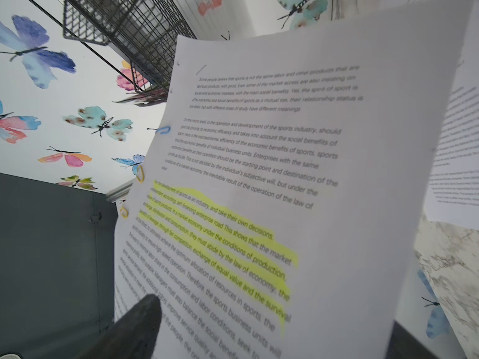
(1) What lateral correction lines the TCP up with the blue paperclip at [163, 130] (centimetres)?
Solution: Left 8.0cm
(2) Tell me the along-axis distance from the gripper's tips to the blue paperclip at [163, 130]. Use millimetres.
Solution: 125mm
